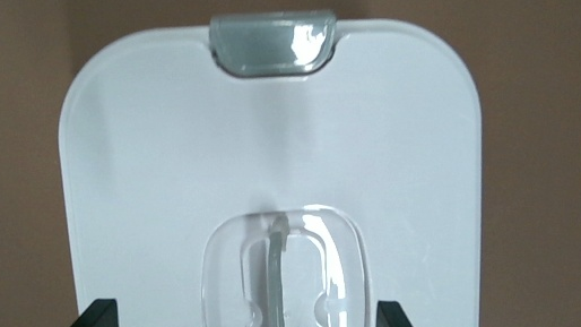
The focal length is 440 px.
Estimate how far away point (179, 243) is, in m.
0.243
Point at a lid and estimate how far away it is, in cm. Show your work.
Pixel: (252, 199)
Edge pixels: (68, 219), (478, 219)
Size in the image = 478 - 68 = 410 px
Real size ≈ 23.3 cm
Distance = focal length · real size / size in the image = 440 · 23.3 / 410 = 25.0 cm
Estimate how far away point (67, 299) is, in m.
0.392
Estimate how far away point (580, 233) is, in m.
0.431
